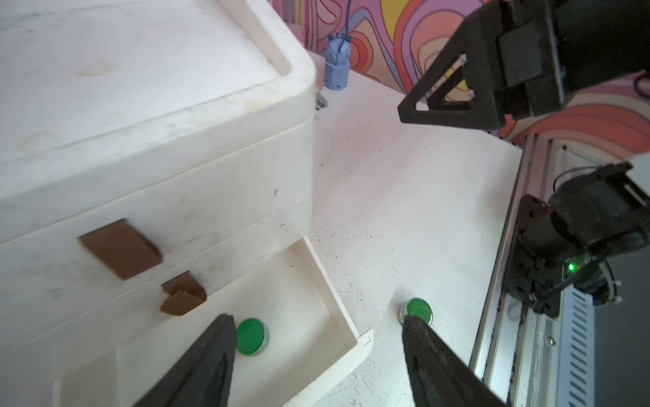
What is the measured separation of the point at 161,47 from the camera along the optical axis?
0.484 ft

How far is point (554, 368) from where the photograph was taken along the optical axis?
28.2 centimetres

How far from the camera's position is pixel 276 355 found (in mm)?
267

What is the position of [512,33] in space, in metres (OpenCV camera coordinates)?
(0.108, -0.090, 0.130)

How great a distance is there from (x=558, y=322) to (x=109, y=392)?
21.83 inches

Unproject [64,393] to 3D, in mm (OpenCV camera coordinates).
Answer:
(-213, 147, 185)

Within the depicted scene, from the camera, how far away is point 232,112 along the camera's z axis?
0.378 ft

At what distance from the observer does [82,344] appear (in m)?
0.161

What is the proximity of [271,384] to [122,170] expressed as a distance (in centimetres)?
25.6

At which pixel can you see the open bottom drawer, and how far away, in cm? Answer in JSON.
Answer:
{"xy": [330, 293], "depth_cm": 24.8}

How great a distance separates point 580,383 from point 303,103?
0.438 metres

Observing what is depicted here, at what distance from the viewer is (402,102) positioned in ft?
0.664

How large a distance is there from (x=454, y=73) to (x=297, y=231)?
0.197 meters

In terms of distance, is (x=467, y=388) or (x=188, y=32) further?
(x=188, y=32)

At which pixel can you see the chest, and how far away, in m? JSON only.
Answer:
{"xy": [176, 176], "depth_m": 0.118}

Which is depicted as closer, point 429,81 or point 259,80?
point 259,80

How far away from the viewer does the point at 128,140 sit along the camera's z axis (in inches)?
3.90

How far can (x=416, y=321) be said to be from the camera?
0.087m
